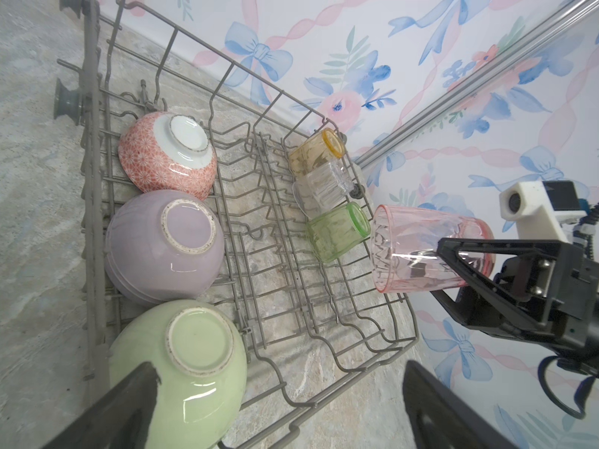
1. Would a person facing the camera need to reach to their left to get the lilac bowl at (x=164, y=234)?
no
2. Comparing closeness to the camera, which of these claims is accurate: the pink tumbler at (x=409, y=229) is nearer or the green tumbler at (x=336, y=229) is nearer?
the pink tumbler is nearer
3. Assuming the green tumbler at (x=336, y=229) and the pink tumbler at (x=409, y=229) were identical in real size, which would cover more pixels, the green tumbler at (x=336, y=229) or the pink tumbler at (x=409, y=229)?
the pink tumbler
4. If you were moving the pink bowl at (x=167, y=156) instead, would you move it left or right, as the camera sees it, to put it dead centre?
right
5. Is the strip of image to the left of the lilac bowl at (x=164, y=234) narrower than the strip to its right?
yes
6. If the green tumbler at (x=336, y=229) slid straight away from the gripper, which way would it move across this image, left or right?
right
